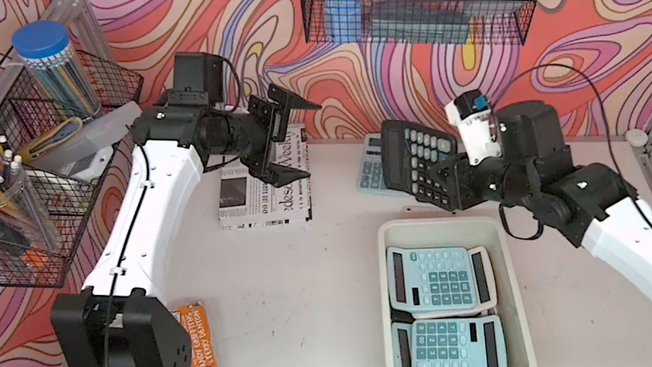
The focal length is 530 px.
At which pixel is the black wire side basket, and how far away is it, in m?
(10, 198), 0.626 m
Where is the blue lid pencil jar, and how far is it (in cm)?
(68, 86), 75.1 cm
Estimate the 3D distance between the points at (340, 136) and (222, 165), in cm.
57.9
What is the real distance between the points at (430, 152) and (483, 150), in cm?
10.2
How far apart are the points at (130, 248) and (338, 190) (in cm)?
65.9
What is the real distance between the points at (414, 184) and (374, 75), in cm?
39.5
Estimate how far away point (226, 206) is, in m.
1.060
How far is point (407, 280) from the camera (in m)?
0.898
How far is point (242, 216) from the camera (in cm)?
104.7
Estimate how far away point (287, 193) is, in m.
1.081
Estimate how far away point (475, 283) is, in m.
0.907
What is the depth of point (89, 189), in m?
0.729
